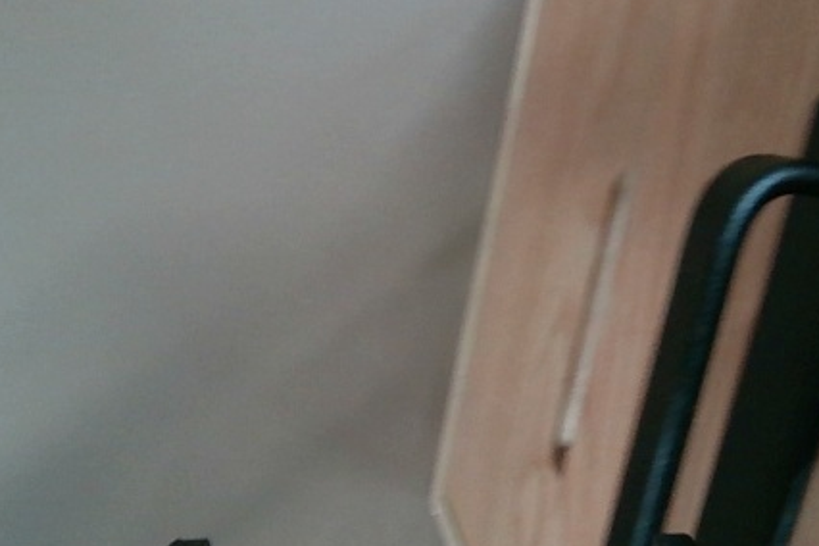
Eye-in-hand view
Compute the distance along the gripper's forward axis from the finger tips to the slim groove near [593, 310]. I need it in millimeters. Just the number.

101

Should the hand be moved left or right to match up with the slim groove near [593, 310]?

right

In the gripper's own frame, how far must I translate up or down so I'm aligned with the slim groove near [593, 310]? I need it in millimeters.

up: 23

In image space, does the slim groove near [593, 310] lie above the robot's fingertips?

yes

